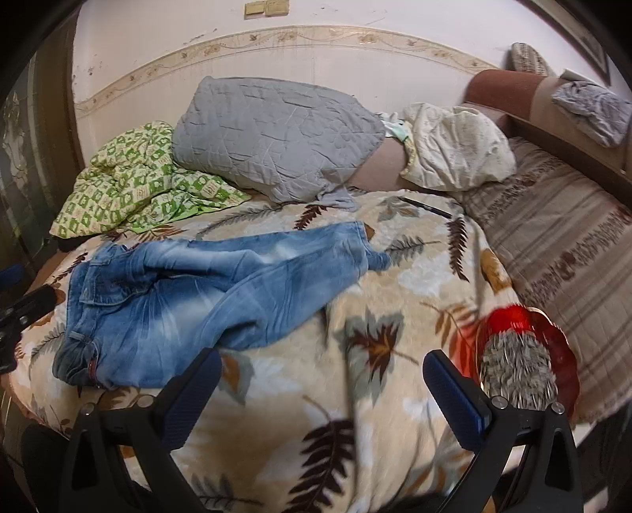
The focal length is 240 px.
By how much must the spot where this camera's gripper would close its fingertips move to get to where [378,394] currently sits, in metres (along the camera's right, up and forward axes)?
(0.063, -0.092, 0.110)

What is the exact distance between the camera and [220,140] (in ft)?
1.725

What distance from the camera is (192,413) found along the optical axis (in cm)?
7.4

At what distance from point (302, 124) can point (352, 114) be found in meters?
0.140

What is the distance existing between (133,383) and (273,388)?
18.2 centimetres

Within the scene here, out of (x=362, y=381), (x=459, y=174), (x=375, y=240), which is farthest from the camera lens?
(x=459, y=174)

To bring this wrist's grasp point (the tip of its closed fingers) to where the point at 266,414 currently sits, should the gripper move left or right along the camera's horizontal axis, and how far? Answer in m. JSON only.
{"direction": "left", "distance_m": 0.059}

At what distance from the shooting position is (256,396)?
9.61 inches

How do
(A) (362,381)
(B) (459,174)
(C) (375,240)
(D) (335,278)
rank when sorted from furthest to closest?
1. (B) (459,174)
2. (C) (375,240)
3. (D) (335,278)
4. (A) (362,381)

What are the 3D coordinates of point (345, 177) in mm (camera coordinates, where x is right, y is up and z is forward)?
(67, 264, 605)

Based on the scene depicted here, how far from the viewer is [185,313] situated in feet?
0.991

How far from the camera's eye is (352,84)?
2.332 ft

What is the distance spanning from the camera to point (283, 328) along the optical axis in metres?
0.291

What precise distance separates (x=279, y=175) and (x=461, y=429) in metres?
0.563

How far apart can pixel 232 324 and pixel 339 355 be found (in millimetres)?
127

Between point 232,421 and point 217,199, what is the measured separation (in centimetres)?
55.1

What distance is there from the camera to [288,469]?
0.187 metres

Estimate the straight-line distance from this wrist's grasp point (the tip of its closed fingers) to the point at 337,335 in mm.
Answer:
159

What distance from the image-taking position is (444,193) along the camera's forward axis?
0.659 metres

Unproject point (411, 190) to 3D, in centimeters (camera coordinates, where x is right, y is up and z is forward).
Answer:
(28.2, 26.6, 67.7)

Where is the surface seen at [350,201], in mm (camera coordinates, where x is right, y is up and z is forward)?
(79, 194, 595)

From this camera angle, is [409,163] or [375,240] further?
[409,163]

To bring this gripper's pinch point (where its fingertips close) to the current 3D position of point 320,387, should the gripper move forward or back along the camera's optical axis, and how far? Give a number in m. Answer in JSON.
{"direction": "forward", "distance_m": 0.126}

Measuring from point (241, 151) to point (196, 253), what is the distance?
0.321 metres

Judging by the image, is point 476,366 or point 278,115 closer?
point 476,366

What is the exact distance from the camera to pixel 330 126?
0.531 metres

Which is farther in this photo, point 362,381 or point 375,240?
point 375,240
